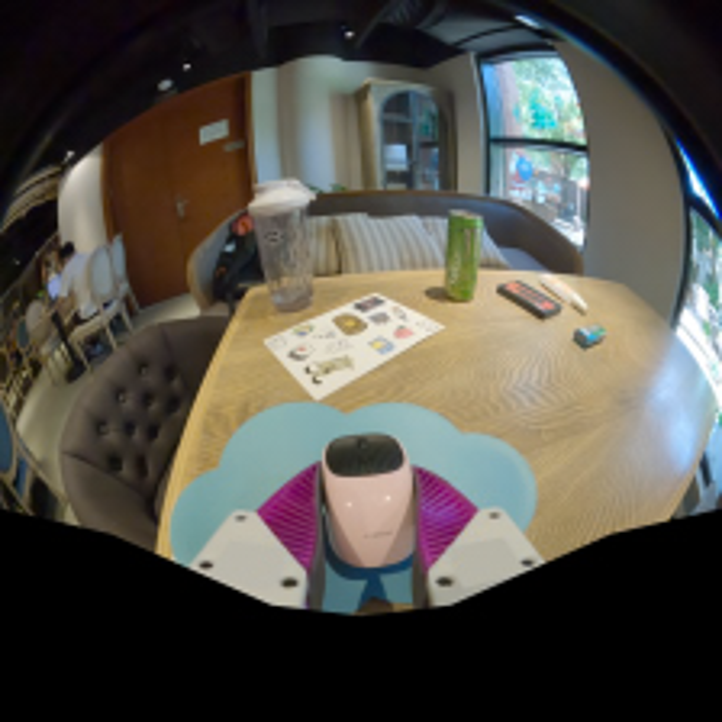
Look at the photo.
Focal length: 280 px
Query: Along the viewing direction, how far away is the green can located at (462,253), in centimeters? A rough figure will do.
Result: 41 centimeters
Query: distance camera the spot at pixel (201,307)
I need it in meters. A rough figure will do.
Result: 1.03 meters
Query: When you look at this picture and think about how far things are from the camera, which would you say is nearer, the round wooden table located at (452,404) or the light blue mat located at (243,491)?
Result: The light blue mat
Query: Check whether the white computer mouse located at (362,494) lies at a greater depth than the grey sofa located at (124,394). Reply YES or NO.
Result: NO
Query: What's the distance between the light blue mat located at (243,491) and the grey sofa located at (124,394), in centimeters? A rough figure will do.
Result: 48 centimeters
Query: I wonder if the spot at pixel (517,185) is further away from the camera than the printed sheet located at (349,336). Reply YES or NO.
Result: YES
